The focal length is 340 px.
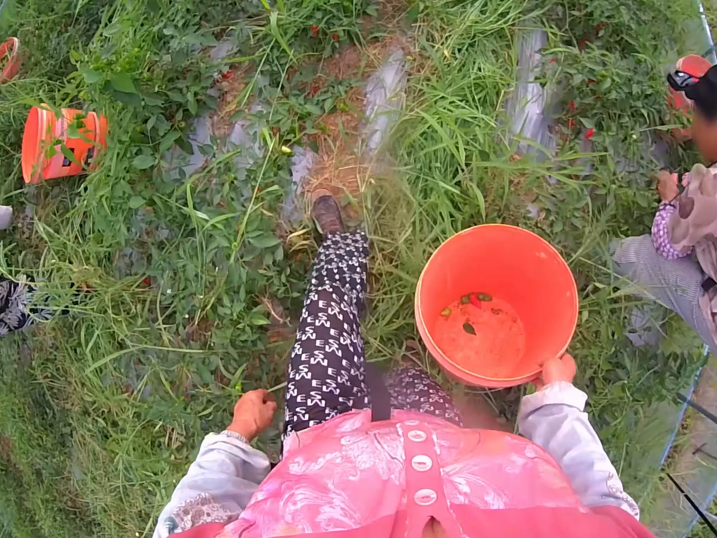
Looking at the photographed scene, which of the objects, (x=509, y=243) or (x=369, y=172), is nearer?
(x=509, y=243)

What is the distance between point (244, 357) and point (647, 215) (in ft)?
4.225

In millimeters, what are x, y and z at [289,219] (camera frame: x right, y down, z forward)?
(-208, -145, 1008)

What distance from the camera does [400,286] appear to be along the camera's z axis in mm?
1079

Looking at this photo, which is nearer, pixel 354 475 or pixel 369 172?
pixel 354 475

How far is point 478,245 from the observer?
0.719 meters

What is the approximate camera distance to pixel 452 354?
2.914ft

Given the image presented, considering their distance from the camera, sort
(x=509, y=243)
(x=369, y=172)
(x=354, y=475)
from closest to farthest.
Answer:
(x=354, y=475)
(x=509, y=243)
(x=369, y=172)

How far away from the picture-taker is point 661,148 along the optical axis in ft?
3.345

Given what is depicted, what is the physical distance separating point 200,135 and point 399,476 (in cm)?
128.7

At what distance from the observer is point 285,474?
0.736 ft

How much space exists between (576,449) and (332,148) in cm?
104.9

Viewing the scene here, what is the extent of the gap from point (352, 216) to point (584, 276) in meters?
0.743

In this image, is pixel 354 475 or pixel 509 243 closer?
pixel 354 475

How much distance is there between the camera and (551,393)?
42.4 cm

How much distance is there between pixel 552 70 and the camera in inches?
34.19

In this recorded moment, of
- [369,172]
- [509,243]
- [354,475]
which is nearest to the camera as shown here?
[354,475]

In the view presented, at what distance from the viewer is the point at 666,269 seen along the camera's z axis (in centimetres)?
62.5

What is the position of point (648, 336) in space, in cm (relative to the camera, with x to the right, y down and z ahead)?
(125.8, 32.9, 109.0)

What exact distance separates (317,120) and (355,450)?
105.2cm

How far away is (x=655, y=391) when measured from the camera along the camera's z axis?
811 mm

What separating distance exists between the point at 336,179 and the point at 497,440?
964mm

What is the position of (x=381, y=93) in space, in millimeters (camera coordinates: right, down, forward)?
(68, -603, 1075)
